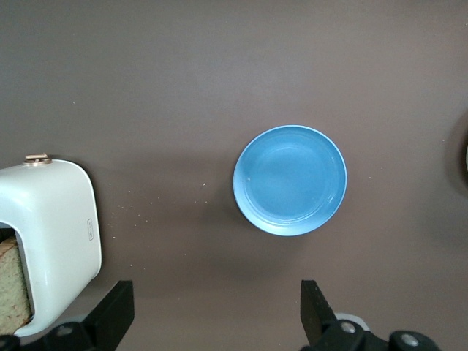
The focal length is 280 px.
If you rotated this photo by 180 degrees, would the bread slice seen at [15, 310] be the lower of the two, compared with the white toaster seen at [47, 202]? No.
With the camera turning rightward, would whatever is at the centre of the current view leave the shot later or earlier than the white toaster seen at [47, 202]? Later.
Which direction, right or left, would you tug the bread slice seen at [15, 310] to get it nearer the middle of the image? Right.
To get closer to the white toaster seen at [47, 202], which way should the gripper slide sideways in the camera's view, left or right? Left.
